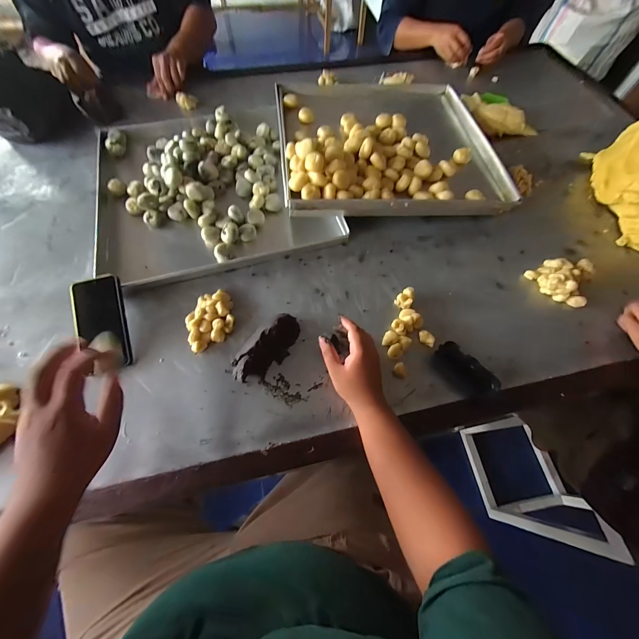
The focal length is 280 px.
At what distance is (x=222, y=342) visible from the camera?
49.6 centimetres

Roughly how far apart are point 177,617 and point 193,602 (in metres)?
0.016

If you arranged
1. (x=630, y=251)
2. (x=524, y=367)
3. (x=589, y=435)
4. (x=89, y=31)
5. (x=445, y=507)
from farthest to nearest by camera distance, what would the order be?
(x=89, y=31) > (x=630, y=251) > (x=589, y=435) > (x=524, y=367) > (x=445, y=507)

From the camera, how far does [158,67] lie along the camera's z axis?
770 millimetres

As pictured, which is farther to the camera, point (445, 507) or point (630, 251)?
point (630, 251)

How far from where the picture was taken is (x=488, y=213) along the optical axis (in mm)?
623

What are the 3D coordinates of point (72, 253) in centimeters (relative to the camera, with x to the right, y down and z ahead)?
(-51.4, -13.8, 57.4)

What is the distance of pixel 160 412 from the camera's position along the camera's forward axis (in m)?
0.442

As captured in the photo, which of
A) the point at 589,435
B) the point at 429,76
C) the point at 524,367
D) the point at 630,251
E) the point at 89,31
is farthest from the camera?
the point at 429,76

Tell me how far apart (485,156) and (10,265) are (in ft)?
3.503

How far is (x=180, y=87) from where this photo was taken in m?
0.800

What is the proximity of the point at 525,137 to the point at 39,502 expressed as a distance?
120.7 centimetres

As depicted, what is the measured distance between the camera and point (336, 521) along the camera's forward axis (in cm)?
45.7

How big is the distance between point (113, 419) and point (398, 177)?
65.2 centimetres

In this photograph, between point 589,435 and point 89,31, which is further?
point 89,31

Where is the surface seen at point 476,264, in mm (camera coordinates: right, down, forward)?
(336, -117, 590)

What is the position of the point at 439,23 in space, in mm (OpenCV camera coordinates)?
(378, -929, 868)

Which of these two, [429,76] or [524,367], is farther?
[429,76]

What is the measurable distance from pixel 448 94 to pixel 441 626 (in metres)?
1.102

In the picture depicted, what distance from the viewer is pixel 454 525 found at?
0.320m

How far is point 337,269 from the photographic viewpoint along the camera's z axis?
0.572 m

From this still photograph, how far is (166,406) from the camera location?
44.7cm

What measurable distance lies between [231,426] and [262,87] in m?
1.004
